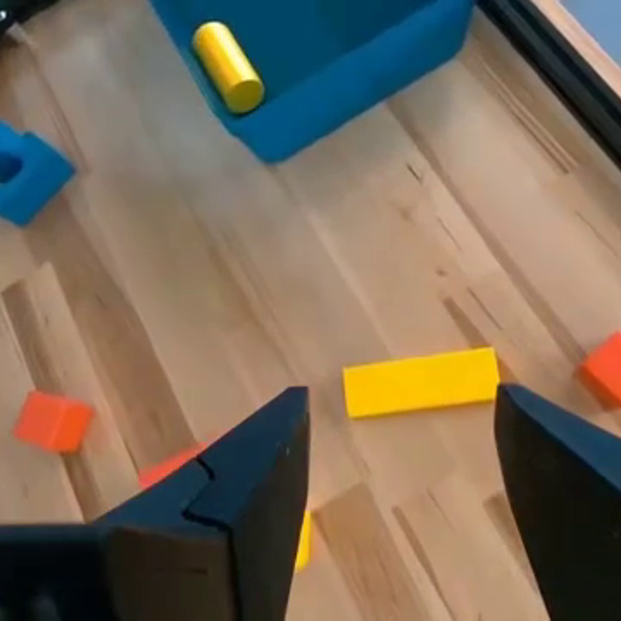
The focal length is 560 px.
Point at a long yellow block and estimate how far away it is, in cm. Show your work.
Location: (421, 380)
Opposite edges: (343, 393), (498, 373)
Size in pixels = sqrt((498 - 343)**2 + (393 - 373)**2) = 156 px
Actual size ~ 9.1 cm
Distance from the camera = focal length * actual size / size in pixels = 560 * 9.1 / 156 = 32.7 cm
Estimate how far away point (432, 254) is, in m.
0.361
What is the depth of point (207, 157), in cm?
40.9
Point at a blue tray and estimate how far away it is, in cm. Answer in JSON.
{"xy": [363, 62], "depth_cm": 34.2}
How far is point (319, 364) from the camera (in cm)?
35.6
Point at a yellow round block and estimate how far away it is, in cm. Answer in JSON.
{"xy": [226, 64], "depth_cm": 38.9}
